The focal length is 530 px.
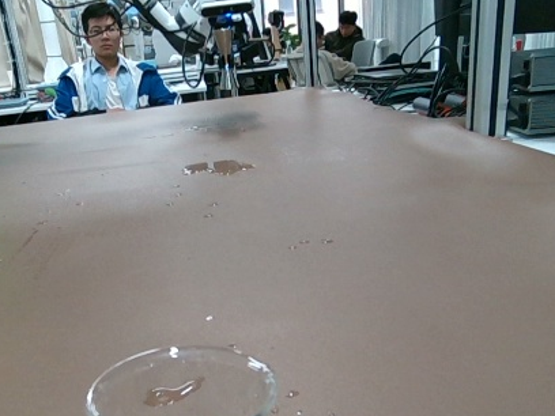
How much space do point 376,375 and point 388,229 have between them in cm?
22.3

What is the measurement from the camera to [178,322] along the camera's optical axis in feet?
1.110

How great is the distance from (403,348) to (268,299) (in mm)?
103

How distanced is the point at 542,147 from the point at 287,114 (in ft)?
1.983

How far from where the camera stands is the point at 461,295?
35.0 centimetres

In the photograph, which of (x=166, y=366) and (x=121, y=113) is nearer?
(x=166, y=366)

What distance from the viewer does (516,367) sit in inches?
10.69

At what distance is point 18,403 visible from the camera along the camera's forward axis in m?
0.261

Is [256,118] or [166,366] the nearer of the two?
[166,366]

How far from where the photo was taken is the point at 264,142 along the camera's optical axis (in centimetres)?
95.2

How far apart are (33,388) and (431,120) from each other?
86.9 cm

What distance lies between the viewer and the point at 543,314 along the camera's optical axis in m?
0.320

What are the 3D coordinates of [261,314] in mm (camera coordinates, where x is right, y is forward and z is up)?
(-10, 342, -70)

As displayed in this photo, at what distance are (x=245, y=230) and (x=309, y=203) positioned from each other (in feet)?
0.318

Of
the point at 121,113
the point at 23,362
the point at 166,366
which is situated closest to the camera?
the point at 166,366

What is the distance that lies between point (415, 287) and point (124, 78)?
2396 mm

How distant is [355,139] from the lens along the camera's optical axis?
0.900 metres

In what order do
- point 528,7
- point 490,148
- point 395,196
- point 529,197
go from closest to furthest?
point 529,197 → point 395,196 → point 490,148 → point 528,7

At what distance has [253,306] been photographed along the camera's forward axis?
0.353 meters

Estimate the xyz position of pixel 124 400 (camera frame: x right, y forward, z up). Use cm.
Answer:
(-4.5, 14.7, -5.7)

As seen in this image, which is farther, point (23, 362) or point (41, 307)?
point (41, 307)

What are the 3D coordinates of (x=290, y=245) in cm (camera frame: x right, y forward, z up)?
(1.0, 45.9, -3.3)

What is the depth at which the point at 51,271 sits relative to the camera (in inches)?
17.26
